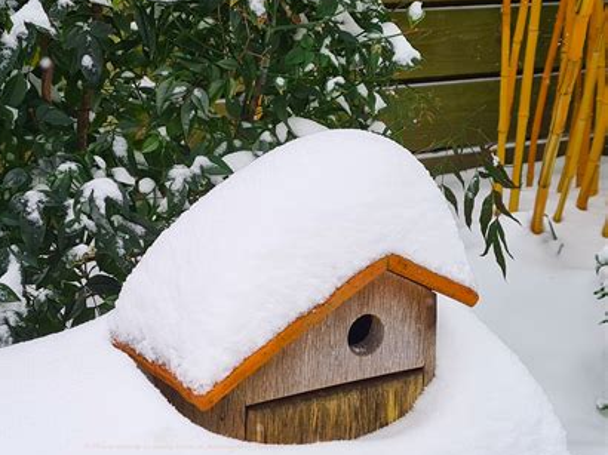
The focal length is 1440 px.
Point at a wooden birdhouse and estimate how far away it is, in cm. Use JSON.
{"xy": [300, 294], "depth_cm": 96.5}
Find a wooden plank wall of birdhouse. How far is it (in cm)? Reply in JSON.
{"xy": [335, 351], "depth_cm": 101.4}
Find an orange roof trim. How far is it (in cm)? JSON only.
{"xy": [306, 325], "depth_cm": 96.6}
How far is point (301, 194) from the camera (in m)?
1.010
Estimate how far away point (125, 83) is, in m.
1.331
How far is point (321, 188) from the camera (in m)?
1.014
